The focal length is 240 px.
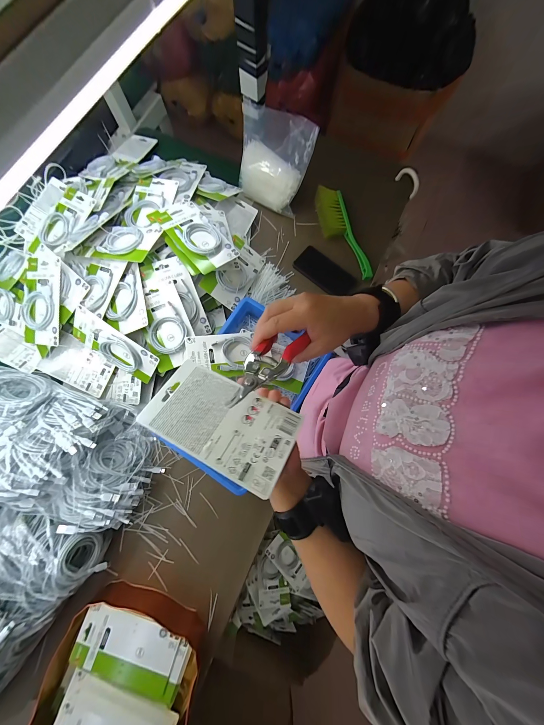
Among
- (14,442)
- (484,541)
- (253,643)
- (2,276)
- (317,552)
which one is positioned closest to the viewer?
(484,541)

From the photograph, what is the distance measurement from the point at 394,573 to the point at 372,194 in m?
0.954

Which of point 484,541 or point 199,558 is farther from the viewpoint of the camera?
point 199,558

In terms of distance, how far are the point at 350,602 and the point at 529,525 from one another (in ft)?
0.710

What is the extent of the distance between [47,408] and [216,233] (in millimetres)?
485

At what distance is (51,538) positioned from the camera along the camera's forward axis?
440 mm

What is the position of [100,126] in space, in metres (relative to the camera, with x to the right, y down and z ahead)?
(-0.497, -0.684, 0.698)

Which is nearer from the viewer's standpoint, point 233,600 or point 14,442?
point 14,442

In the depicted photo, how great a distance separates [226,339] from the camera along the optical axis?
51.6 centimetres

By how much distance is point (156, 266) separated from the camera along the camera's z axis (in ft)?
1.720

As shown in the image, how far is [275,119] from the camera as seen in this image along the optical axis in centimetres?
54.6

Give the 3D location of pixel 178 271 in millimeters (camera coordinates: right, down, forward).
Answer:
(-206, -202, 531)

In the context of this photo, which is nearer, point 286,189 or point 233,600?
point 233,600

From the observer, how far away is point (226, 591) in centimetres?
50.2

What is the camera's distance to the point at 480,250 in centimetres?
31.0

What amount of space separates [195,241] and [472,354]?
0.532 meters

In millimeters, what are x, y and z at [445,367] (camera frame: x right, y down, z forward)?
(148, 4, 206)

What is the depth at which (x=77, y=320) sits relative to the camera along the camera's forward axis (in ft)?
1.592

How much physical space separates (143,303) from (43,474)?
35.8cm

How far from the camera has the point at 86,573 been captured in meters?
0.449

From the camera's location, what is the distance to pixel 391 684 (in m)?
0.189

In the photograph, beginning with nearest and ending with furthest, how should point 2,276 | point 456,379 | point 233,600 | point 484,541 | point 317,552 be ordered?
1. point 484,541
2. point 456,379
3. point 317,552
4. point 233,600
5. point 2,276

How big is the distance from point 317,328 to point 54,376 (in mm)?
605
